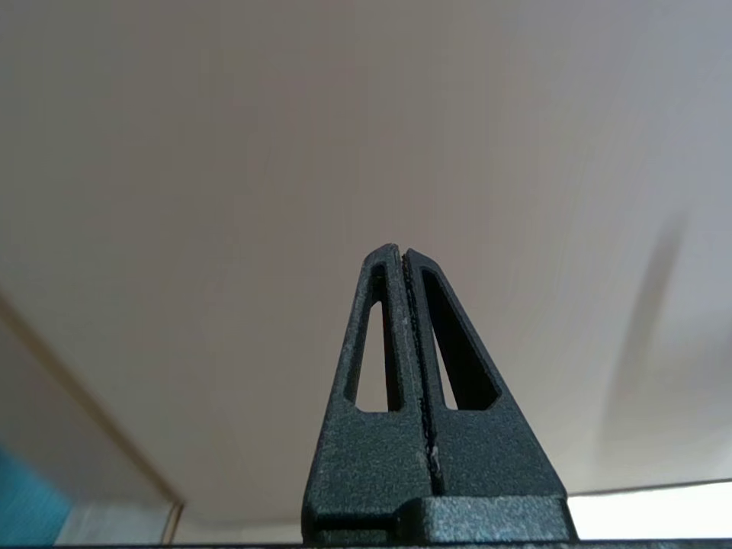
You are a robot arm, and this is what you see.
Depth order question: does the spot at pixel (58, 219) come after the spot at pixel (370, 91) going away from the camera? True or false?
True.
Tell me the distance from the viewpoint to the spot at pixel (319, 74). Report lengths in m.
0.410 meters.
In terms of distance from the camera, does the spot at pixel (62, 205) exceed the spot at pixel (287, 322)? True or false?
False.
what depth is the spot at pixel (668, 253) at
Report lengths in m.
0.527 meters.
